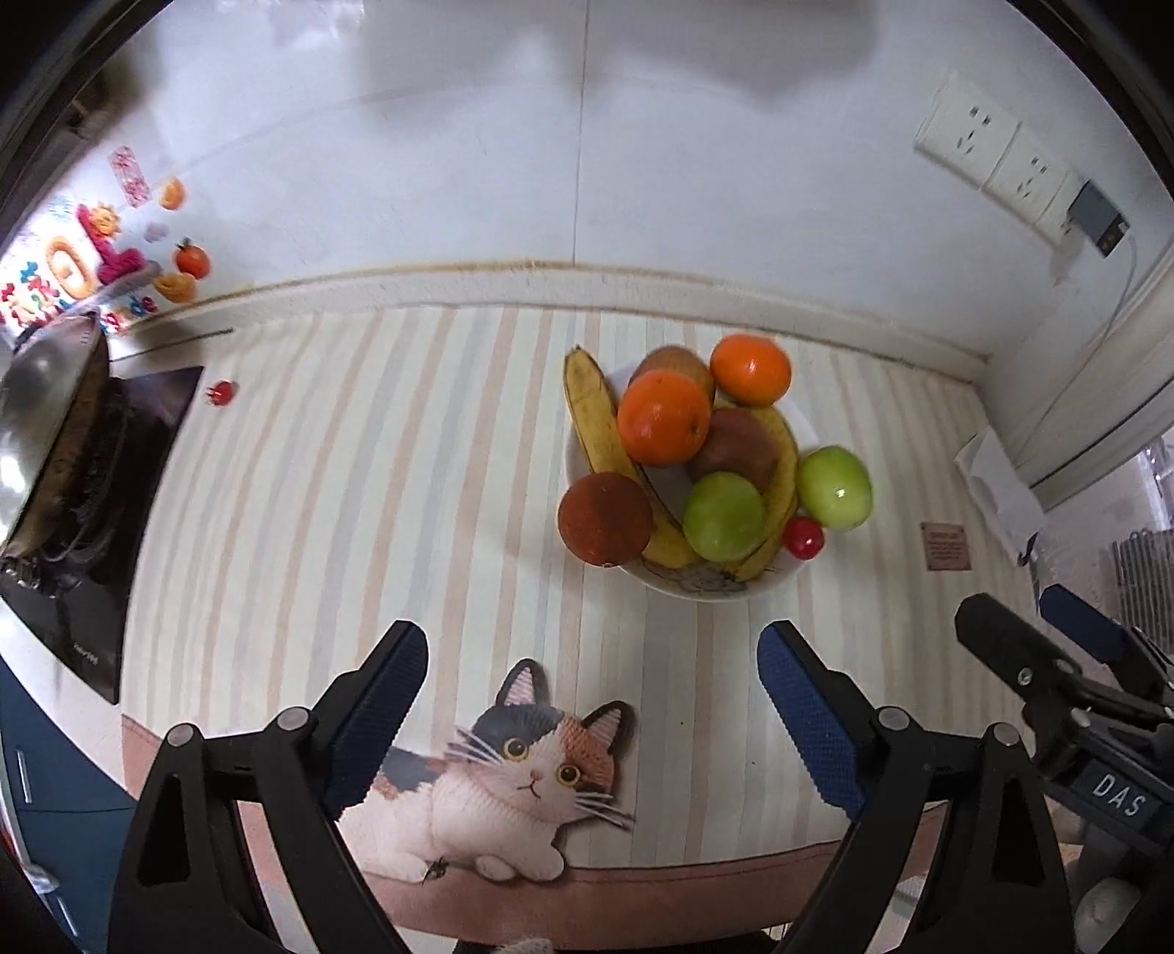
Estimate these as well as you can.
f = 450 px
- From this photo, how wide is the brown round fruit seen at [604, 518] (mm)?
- 55 millimeters
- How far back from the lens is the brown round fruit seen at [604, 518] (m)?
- 0.249 meters
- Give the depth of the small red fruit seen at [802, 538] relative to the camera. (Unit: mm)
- 284 millimeters
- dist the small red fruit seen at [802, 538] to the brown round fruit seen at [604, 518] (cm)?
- 14.3 centimeters
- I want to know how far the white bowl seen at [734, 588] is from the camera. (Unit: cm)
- 28.9 centimeters
